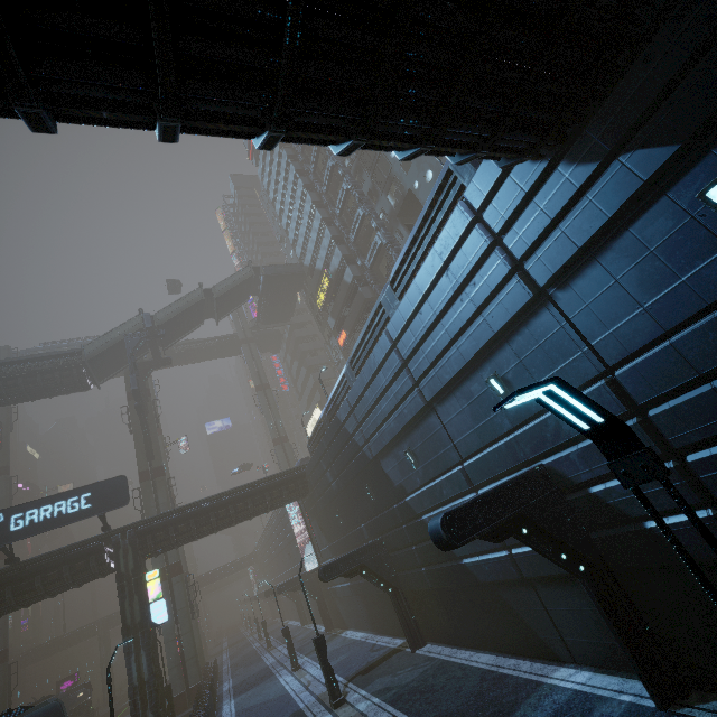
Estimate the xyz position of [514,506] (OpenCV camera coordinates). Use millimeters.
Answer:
(3651, 3468, 8375)

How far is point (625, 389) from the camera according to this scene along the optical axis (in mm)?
7316

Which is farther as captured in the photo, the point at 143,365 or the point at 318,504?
the point at 143,365

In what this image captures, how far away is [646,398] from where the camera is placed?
22.9 feet

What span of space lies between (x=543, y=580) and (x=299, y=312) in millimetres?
59196

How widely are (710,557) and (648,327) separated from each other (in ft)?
14.2

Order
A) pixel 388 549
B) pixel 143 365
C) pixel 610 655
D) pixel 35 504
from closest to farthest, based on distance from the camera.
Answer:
1. pixel 610 655
2. pixel 388 549
3. pixel 35 504
4. pixel 143 365

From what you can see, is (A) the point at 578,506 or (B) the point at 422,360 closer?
(A) the point at 578,506

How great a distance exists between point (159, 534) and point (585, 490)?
26.1 metres

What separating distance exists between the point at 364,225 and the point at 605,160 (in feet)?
114

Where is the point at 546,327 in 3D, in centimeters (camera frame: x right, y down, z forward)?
(458, -75, 876)

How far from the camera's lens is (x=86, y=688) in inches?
1469

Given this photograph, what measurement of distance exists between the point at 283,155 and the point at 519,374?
153ft

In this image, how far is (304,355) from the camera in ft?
202

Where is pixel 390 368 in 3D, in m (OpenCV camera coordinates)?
(1.33, 0.40, 14.94)

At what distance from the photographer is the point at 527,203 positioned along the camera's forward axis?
853 centimetres

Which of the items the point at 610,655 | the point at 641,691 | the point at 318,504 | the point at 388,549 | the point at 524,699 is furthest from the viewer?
the point at 318,504

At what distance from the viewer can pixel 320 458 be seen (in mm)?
25453

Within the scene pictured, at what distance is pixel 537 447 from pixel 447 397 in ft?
11.8

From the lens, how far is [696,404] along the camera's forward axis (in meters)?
6.33

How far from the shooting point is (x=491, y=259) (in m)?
9.52

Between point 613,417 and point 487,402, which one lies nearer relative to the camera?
point 613,417

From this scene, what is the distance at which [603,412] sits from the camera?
307 cm
